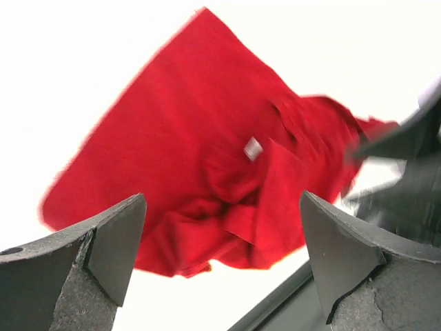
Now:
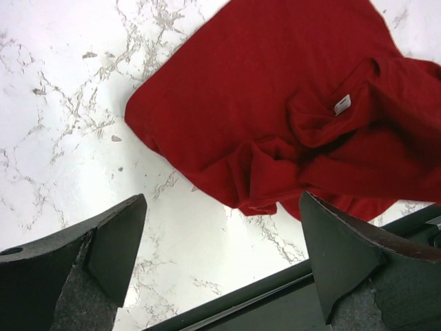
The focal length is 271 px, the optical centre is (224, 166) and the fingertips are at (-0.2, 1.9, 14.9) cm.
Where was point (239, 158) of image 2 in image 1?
[164, 229]
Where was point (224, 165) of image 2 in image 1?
[153, 240]
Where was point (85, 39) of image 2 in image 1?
out of view
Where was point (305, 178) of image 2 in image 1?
[231, 231]
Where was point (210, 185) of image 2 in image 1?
[145, 261]
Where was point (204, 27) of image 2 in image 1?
[110, 113]
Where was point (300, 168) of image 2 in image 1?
[224, 224]
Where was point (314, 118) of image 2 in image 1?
[230, 174]
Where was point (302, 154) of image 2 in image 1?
[225, 208]
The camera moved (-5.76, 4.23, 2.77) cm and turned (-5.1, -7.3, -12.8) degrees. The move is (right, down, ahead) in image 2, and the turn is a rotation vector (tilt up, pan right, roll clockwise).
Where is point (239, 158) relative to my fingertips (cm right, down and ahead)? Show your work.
Match in image 1: (164, 229)
Lens distortion: small
Without the rotation = (164, 229) rotated by (5.1, 7.3, 12.8) degrees = (190, 193)
Parallax in x = 190 − 239 = -49 px
Pixels from centre = 190 − 224 = -34 px
Depth = (focal length × move right − pixels from centre × move ahead) ÷ parallax = (271 × (-5.76) − (-34) × 2.77) ÷ (-49) = (-1560.96 − (-94.18)) ÷ (-49) = -1466.78 ÷ (-49) = 29.9 cm
Right of the camera = (x − centre x) × depth ÷ focal length = (239 − 224) × 29.9 ÷ 271 = 1.7 cm
Down from the camera = (y − centre y) × depth ÷ focal length = (158 − 166) × 29.9 ÷ 271 = -0.9 cm
Offset = (right, down, depth) − fingertips = (1.7, -0.9, 29.9) − (-0.2, 1.9, 14.9) = (1.9, -2.8, 15.0) cm
Would closing now pinch that exact spot? no
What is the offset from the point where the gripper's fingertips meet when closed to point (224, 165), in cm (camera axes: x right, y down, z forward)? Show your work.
Match in image 1: (153, 240)
Lens distortion: small
Without the rotation = (153, 240) rotated by (5.1, 7.3, 12.8) degrees = (178, 200)
Parallax in x = 178 − 224 = -46 px
Pixels from centre = 178 − 224 = -46 px
Depth = (focal length × move right − pixels from centre × move ahead) ÷ parallax = (271 × (-5.76) − (-46) × 2.77) ÷ (-46) = (-1560.96 − (-127.42)) ÷ (-46) = -1433.54 ÷ (-46) = 31.2 cm
Right of the camera = (x − centre x) × depth ÷ focal length = (224 − 224) × 31.2 ÷ 271 = 0.0 cm
Down from the camera = (y − centre y) × depth ÷ focal length = (165 − 166) × 31.2 ÷ 271 = -0.1 cm
Offset = (right, down, depth) − fingertips = (0.0, -0.1, 31.2) − (-0.2, 1.9, 14.9) = (0.2, -2.0, 16.3) cm
Would closing now pinch that exact spot? no
